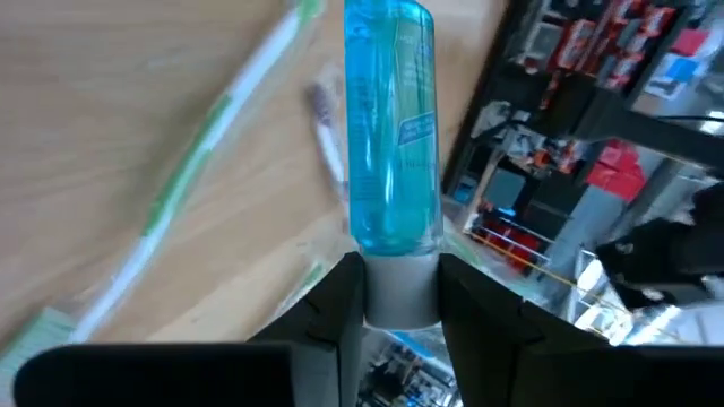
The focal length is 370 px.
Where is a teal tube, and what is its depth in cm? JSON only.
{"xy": [389, 135], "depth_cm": 9.8}
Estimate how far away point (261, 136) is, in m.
0.18
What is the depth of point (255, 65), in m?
0.14
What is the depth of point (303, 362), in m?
0.04
